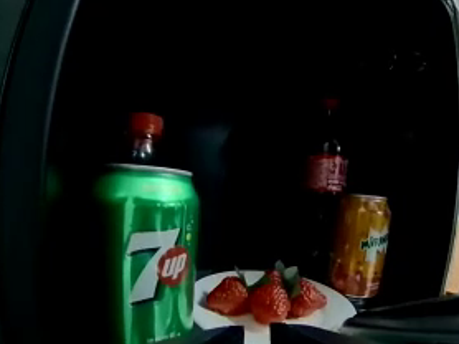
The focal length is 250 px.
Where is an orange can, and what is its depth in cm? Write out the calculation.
Position in the image: (364, 225)
Edges: (333, 242), (386, 250)
Span in the image = sqrt((386 - 333)^2 + (250 - 242)^2) = 54 px
Real span ≈ 5.8 cm
Depth = focal length * real span / span in the image = 250 * 5.8 / 54 = 26.9 cm
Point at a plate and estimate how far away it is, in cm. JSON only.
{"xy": [337, 311], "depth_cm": 20.4}
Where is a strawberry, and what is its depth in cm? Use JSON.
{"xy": [227, 300], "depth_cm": 19.1}
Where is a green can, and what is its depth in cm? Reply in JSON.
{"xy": [151, 205], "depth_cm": 10.8}
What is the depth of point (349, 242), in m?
0.252
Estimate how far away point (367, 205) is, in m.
0.247
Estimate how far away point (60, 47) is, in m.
0.056
